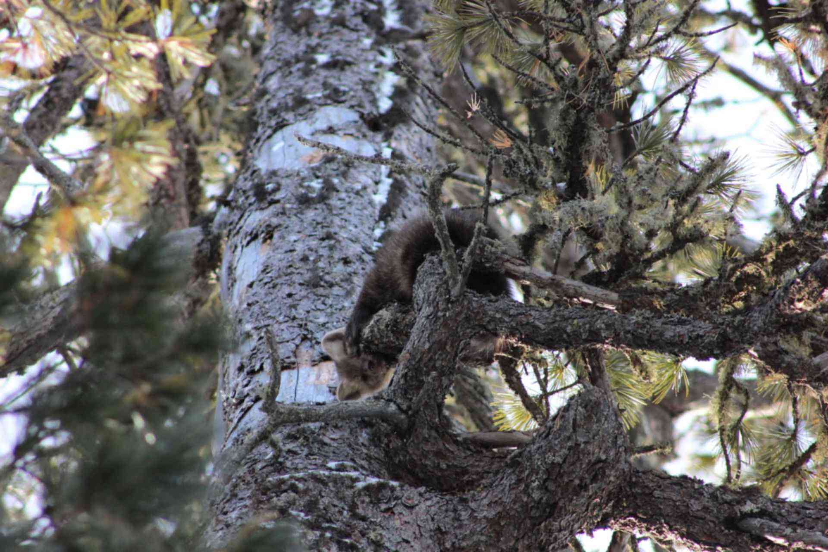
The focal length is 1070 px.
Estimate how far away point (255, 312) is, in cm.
124.4
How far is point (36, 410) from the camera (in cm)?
81.6
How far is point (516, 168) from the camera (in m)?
1.09
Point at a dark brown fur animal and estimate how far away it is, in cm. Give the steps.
Pixel: (400, 291)
Endpoints: (337, 396), (471, 212)
Span in the image = √((471 − 337)² + (396 − 212)²) = 228 px
Actual span ≈ 29.0 cm
Depth = focal length × actual span / span in the image = 1070 × 29.0 / 228 = 136.1 cm
